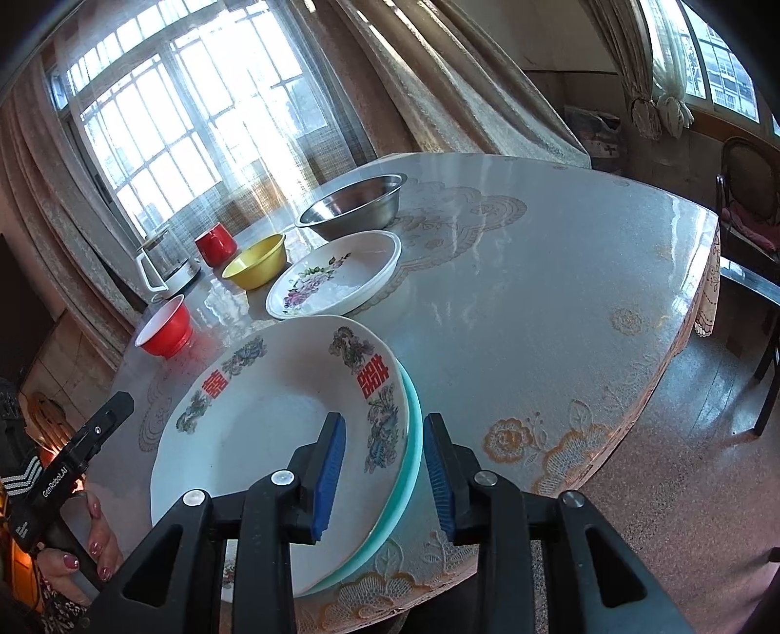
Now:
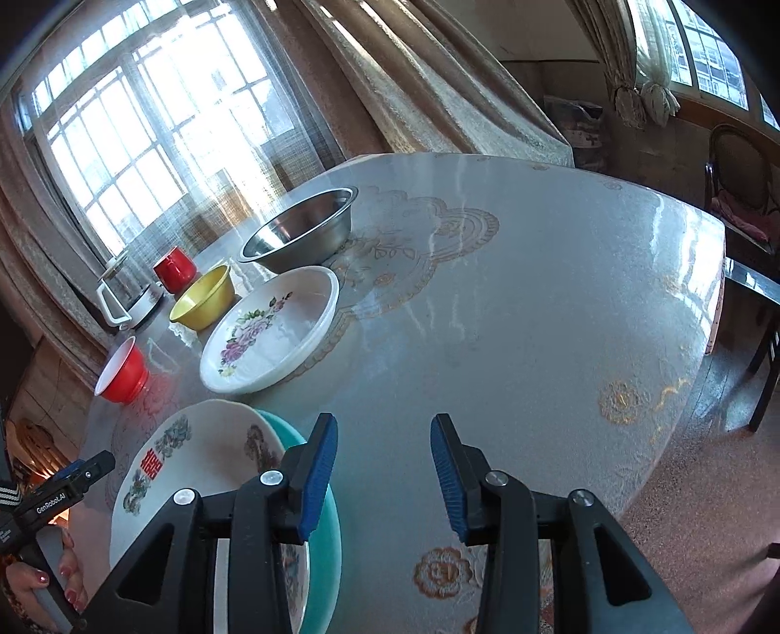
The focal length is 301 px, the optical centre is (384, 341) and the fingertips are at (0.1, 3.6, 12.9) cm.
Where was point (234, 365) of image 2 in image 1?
[298, 308]
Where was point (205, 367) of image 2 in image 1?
[272, 306]
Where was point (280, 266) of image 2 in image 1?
[335, 234]
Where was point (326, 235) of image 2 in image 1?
[378, 211]
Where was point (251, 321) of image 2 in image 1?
[312, 275]
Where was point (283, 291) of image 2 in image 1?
[342, 251]
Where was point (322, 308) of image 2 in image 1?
[385, 261]
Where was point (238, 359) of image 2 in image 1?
[301, 303]
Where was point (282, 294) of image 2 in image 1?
[340, 254]
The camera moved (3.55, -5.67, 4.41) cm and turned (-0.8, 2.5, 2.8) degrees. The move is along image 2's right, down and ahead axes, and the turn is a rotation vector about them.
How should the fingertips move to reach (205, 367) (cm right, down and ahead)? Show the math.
Same point in image 1: (272, 306)
Lens distortion: too large to triangulate
Estimated depth: about 23.7 cm
Right of the camera: about -16.2 cm
Down from the camera: about 2.4 cm
From the fingertips = (right, down, depth) - fingertips = (-16.2, 2.4, 23.7) - (0.1, 3.6, 12.9) = (-16.3, -1.2, 10.8) cm
If I closed now, would that point be between the fingertips? no
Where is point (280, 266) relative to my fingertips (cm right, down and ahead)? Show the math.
Same point in image 1: (335, 234)
Lens distortion: too large to triangulate
Estimated depth: about 32.3 cm
Right of the camera: about -11.9 cm
Down from the camera: about -8.6 cm
From the fingertips = (right, down, depth) - fingertips = (-11.9, -8.6, 32.3) - (0.1, 3.6, 12.9) = (-12.0, -12.2, 19.4) cm
If I closed now, would that point be between the fingertips? no
